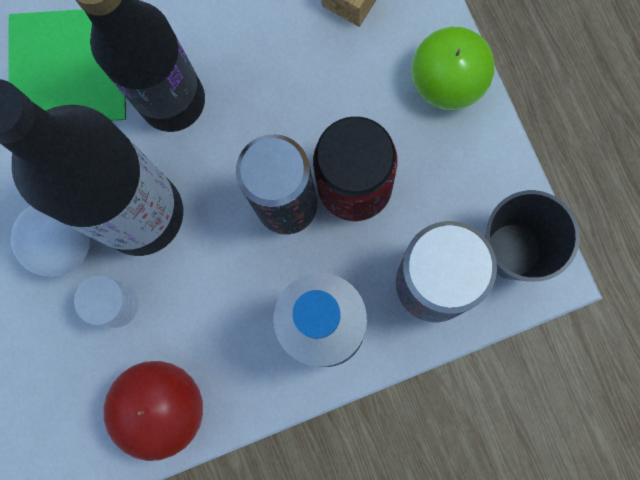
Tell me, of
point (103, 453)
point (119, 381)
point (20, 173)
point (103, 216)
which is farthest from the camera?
point (103, 453)

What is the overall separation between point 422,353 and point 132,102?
314mm

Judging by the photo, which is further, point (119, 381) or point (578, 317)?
point (578, 317)

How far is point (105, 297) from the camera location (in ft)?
2.215

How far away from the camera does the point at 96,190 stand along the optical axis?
0.535m

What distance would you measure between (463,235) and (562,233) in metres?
0.107

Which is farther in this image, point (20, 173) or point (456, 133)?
point (456, 133)

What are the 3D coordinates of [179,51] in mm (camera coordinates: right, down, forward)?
(-106, -142, 639)

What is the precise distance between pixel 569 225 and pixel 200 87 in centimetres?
32.7

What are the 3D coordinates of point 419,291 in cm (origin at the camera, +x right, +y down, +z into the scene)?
(7.0, 3.6, 59.4)

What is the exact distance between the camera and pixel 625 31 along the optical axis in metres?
1.613

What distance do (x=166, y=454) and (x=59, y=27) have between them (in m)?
0.390

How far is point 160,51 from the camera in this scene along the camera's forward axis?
0.603m

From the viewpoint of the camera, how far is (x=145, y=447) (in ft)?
2.108

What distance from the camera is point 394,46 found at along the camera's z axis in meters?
0.749

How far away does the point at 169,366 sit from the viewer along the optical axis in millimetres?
668

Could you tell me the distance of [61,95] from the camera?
75.1cm
